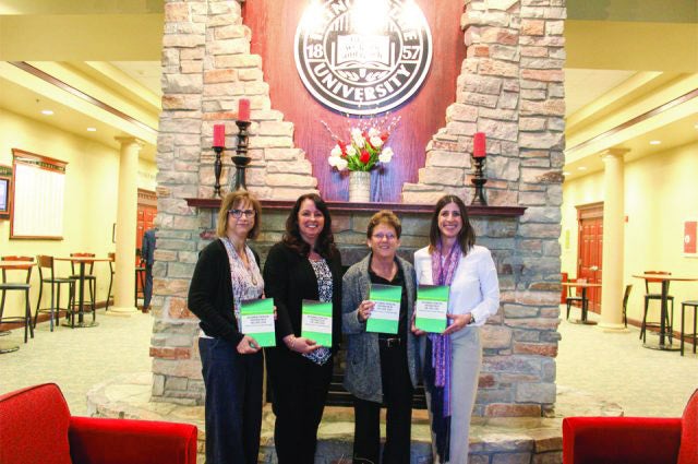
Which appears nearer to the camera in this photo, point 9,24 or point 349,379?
point 349,379

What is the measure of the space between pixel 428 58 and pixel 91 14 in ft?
10.1

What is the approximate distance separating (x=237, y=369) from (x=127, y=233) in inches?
275

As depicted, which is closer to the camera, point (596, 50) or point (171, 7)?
point (171, 7)

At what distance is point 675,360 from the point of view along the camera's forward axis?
20.4ft

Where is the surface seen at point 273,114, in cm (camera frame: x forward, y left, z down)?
(348, 52, -80)

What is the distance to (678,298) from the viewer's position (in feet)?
25.6

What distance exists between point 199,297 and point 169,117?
5.78 ft

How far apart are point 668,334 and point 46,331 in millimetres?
8805

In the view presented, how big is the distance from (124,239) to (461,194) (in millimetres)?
6704

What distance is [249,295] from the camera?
2336 millimetres

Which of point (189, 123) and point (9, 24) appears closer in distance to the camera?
point (189, 123)

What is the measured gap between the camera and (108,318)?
814cm

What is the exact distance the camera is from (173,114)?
138 inches

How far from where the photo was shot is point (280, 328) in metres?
2.31

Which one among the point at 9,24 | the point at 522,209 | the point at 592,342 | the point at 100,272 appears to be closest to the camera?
the point at 522,209

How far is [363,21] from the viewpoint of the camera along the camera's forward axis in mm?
3584

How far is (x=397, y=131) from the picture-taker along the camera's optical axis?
3.59m

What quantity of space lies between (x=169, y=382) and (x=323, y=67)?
7.84 ft

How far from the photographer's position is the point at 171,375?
3.41 m

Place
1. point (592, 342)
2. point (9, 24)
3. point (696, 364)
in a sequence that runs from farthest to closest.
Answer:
point (592, 342)
point (696, 364)
point (9, 24)

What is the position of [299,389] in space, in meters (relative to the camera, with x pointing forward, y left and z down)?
(2.32, 0.23, 0.71)

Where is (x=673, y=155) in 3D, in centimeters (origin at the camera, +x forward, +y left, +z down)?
(809, -513, -121)
